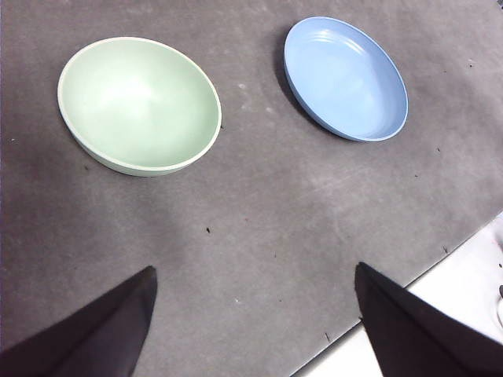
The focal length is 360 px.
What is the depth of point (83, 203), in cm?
31.5
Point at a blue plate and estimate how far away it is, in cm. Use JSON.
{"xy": [344, 80], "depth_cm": 51.5}
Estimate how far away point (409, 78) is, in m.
0.591
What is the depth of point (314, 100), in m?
0.471
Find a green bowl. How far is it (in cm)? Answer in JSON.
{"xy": [140, 106], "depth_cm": 36.0}
